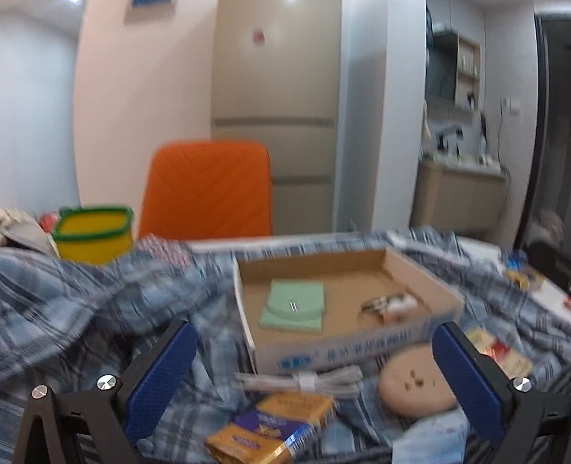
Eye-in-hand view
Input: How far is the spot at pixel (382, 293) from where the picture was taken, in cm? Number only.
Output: 37.1
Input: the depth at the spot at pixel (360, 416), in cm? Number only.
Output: 19.0
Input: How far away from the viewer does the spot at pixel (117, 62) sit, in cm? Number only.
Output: 120.2
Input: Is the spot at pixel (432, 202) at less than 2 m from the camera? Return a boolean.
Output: True
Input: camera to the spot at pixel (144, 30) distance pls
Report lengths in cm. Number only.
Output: 116.5
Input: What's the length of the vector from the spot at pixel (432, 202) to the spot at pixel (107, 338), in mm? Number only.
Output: 1564
